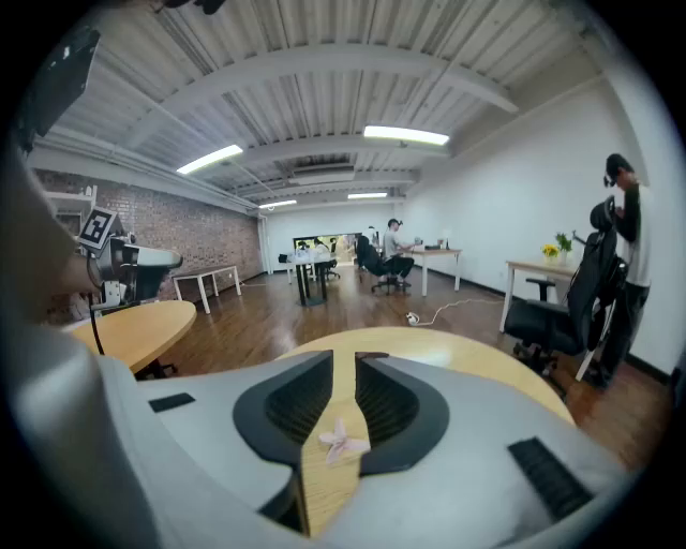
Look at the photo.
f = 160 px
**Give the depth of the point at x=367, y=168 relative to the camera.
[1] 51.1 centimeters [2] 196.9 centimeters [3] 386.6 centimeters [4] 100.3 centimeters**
3

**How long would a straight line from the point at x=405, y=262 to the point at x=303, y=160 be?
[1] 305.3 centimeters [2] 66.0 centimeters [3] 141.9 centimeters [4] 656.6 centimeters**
1

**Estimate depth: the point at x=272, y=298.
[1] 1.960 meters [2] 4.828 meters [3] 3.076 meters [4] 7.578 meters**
3

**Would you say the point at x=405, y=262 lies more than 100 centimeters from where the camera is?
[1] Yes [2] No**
1

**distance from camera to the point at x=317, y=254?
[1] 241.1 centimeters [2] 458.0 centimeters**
1

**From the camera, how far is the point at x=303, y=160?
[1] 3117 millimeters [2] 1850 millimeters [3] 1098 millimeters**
1

